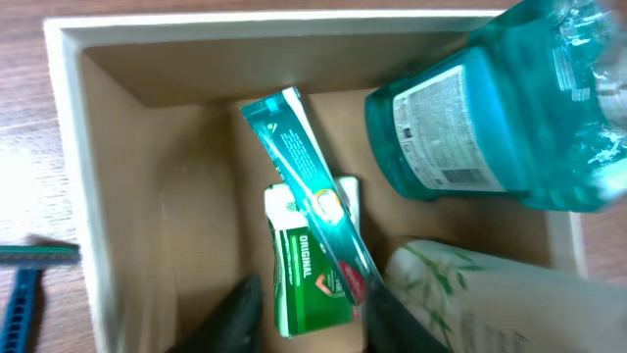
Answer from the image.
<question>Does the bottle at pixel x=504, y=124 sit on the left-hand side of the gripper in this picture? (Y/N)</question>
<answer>N</answer>
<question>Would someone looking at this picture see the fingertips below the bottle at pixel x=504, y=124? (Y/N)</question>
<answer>Y</answer>
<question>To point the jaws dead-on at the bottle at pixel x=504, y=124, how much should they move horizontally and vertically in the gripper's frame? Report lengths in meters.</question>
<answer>0.071 m right; 0.039 m up</answer>
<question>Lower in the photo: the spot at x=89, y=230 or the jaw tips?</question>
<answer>the jaw tips</answer>
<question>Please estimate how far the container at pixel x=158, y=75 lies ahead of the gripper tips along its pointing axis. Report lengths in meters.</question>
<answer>0.068 m</answer>
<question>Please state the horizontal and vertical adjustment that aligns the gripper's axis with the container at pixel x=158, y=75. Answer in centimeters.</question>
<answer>6.6 cm left; 5.2 cm up</answer>
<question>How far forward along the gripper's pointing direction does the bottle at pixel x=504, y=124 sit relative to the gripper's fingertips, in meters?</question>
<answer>0.043 m</answer>
